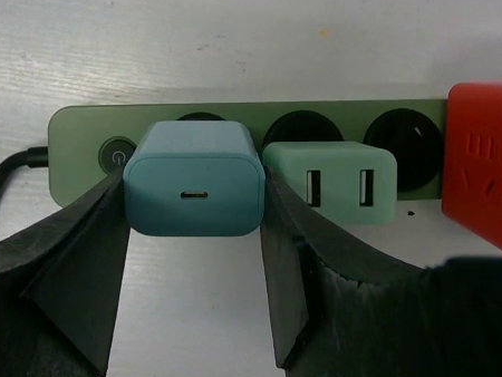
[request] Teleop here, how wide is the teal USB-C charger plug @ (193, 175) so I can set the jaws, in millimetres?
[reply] about 42 millimetres
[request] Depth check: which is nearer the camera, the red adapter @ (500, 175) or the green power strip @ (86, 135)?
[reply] the red adapter
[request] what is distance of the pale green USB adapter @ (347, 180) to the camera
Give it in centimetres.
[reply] about 14.6 centimetres
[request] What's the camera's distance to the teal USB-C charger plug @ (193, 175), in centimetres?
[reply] about 13.1 centimetres
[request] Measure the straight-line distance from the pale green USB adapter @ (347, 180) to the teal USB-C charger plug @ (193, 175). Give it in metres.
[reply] about 0.053 metres
